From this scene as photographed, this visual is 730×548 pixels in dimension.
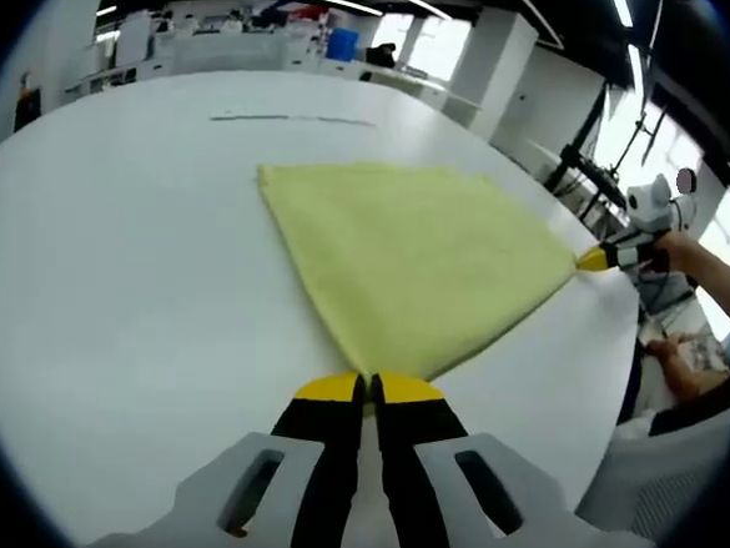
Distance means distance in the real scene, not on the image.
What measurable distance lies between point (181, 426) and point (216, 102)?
49.7 centimetres

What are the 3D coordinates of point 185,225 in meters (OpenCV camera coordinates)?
(-0.132, -0.034, 0.160)

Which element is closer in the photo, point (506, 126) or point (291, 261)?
point (291, 261)

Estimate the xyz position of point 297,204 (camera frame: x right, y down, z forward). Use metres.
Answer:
(-0.055, -0.056, 0.204)

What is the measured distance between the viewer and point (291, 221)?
188mm

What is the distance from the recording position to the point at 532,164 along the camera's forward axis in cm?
373.9

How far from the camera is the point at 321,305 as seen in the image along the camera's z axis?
5.84 inches

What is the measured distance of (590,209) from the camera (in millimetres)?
1203

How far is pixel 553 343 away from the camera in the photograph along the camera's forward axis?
184 mm

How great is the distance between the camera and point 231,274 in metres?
0.15

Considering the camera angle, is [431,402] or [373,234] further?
[373,234]

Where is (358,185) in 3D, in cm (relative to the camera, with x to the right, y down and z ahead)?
(-0.6, -8.7, 25.1)

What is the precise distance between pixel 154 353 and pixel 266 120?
35.9 cm

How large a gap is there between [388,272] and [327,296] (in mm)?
47

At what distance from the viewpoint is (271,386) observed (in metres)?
0.11

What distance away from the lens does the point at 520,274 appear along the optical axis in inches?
9.08

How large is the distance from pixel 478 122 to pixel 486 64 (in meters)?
1.06

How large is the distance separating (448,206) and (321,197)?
0.14 m

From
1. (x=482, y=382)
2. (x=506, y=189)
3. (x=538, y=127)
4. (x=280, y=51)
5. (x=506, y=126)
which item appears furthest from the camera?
(x=506, y=126)

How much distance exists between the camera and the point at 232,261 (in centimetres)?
15.4

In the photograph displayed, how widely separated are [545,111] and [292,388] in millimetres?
5247

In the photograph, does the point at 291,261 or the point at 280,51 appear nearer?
the point at 291,261

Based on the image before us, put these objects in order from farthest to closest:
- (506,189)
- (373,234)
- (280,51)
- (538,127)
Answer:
(538,127), (280,51), (506,189), (373,234)
